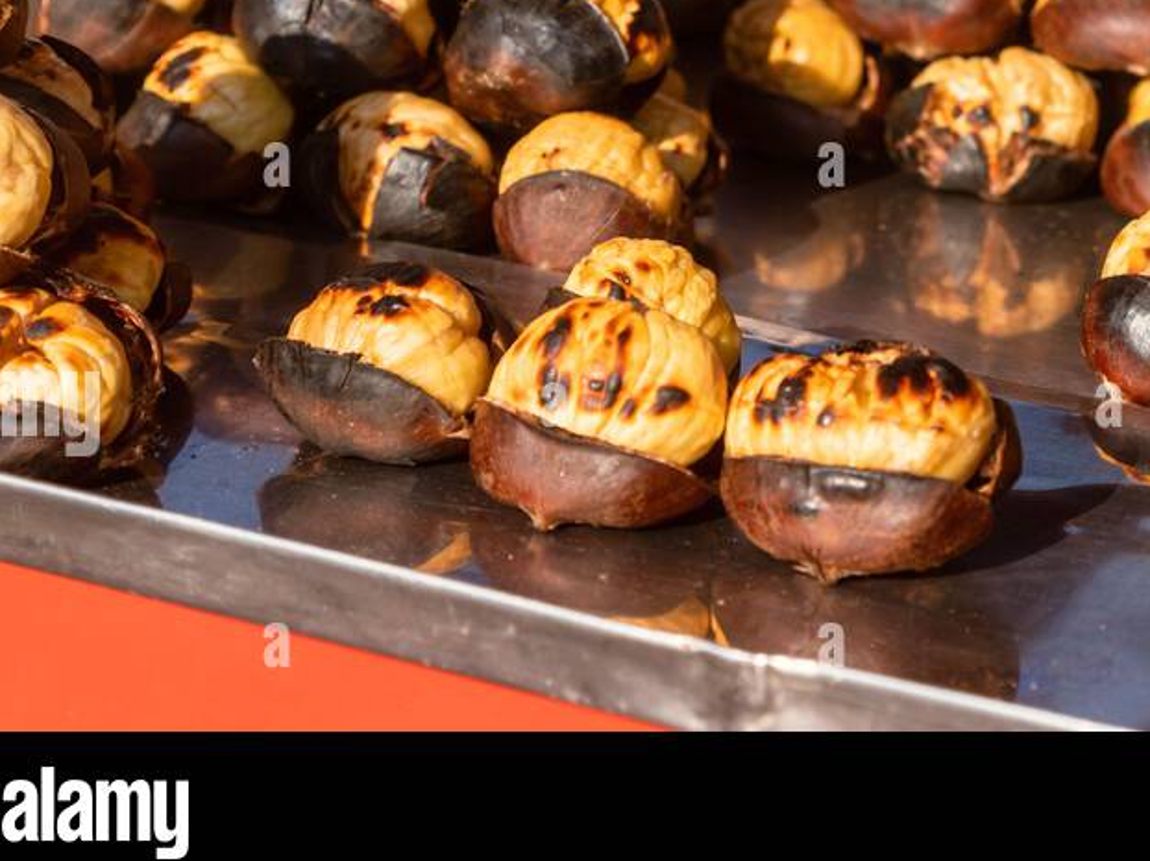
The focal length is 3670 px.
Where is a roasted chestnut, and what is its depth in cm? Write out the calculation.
Location: (864, 459)
Edges: (725, 459), (1017, 459)
Size in pixels = 1017 - 725 = 292 px
Actual size ≈ 3.8 cm
Depth = focal length * actual size / size in pixels = 3670 * 3.8 / 292 = 47.8 cm
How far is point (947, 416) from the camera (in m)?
0.479
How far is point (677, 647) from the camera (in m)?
0.461
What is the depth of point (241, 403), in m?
0.524
